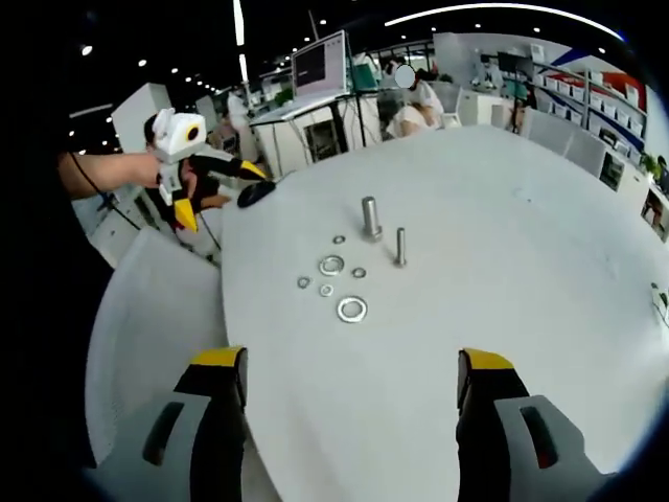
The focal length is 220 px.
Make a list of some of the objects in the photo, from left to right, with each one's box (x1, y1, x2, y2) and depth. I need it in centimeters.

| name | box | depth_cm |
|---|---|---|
| black computer mouse | [237, 181, 276, 208] | 49.0 |
| silver metal washer | [319, 255, 344, 276] | 31.2 |
| silver metal bolt | [362, 197, 383, 242] | 31.4 |
| silver metal bolt | [395, 227, 407, 267] | 24.8 |
| white desk | [458, 90, 513, 126] | 204.8 |

